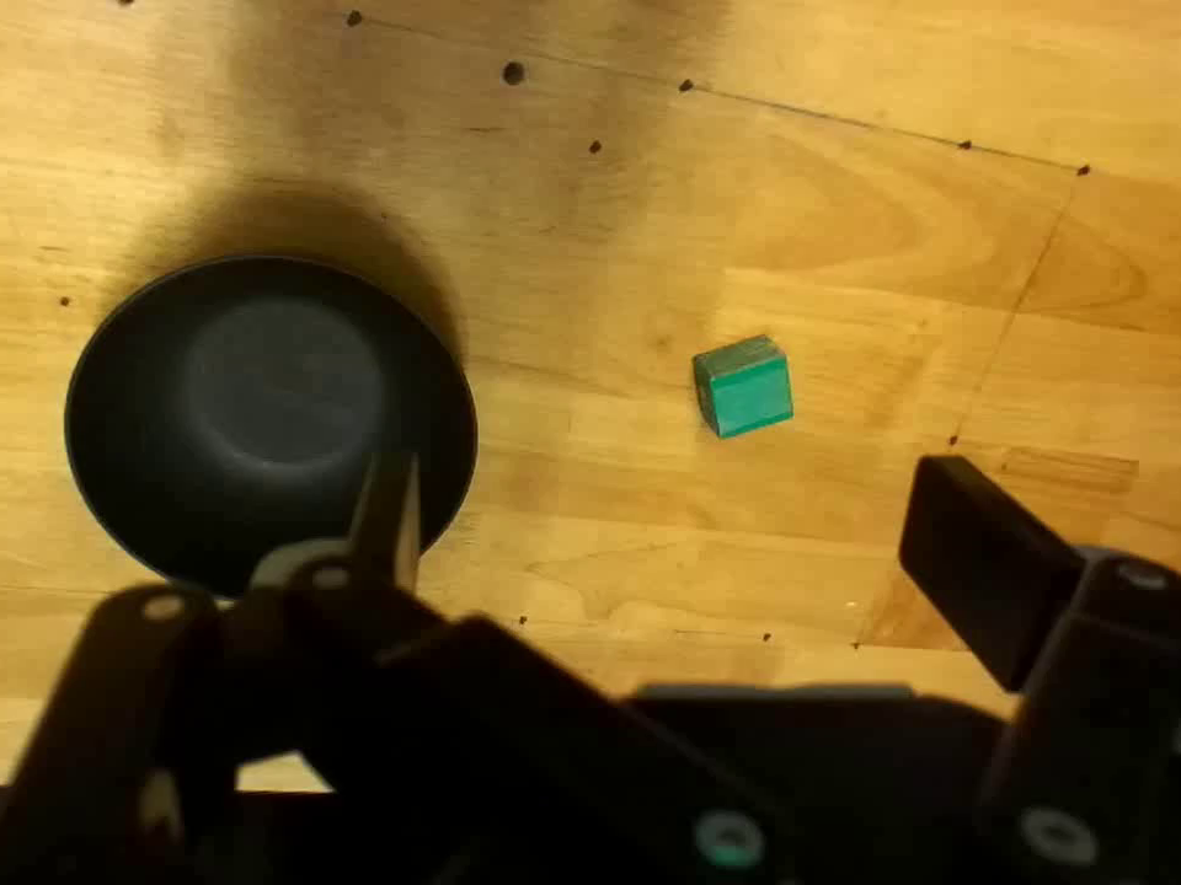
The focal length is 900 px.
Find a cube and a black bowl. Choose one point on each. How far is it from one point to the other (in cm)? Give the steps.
Cube: pixel (742, 370), depth: about 44.1 cm
Black bowl: pixel (261, 373), depth: about 42.6 cm
Gap in the image plane: about 23.1 cm
Depth gap = 44.1 - 42.6 = 1.5 cm
Straight-line distance = sqrt(gap in the image plane^2 + depth gap^2) = sqrt(23.1^2 + 1.5^2) = 23.1 cm
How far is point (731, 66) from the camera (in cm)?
39.6
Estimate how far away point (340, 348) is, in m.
0.426
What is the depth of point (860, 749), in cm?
8.8
